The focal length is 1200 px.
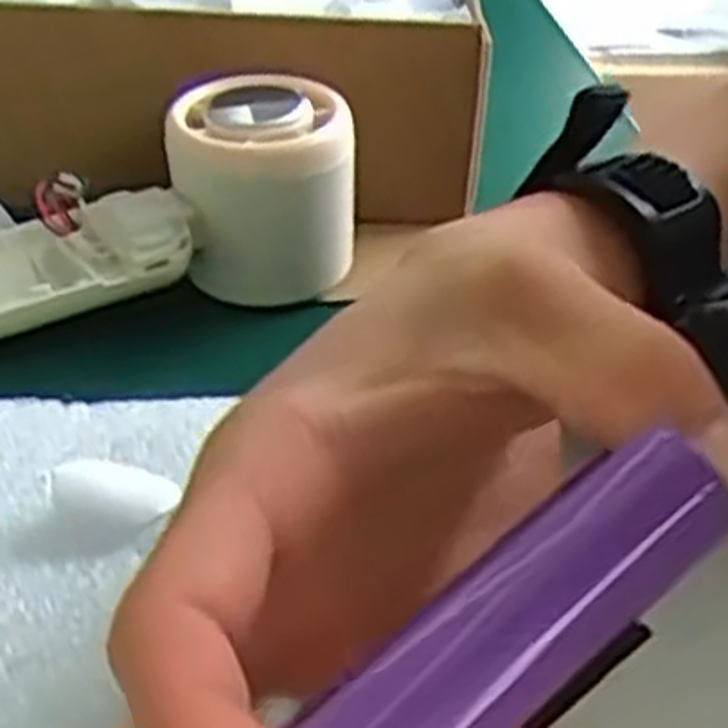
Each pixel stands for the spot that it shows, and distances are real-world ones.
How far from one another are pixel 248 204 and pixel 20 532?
13.0 centimetres

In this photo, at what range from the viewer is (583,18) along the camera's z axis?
3.604 feet

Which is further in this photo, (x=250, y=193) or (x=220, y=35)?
(x=220, y=35)

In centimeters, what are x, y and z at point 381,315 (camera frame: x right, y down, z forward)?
(0.3, -0.8, 19.6)

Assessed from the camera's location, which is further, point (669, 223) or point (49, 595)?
point (669, 223)

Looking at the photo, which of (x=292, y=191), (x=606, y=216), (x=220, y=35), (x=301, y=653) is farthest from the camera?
(x=220, y=35)

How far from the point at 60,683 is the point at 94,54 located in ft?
0.768

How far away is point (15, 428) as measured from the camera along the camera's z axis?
0.295 metres

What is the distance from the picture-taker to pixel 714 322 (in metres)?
0.270

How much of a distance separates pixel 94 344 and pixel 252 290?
53 mm

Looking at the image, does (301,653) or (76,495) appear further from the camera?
(76,495)

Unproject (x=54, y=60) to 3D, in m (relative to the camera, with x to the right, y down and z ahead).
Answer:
(-0.101, -0.099, 0.401)

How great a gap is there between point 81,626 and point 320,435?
0.094 m

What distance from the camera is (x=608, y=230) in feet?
0.932

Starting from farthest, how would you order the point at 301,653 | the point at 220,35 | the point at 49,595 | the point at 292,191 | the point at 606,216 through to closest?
the point at 220,35 > the point at 292,191 > the point at 606,216 > the point at 49,595 > the point at 301,653

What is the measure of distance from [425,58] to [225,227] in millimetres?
88

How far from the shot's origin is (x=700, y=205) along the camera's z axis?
0.980ft

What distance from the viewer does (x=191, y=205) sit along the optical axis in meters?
0.359

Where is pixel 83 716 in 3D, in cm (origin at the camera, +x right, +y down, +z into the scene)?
(-5.4, 6.8, 22.7)

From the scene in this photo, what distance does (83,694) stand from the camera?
0.759 feet

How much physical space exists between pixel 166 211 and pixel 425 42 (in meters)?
0.101

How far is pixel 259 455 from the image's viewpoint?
0.176 metres

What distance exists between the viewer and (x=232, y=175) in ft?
1.152
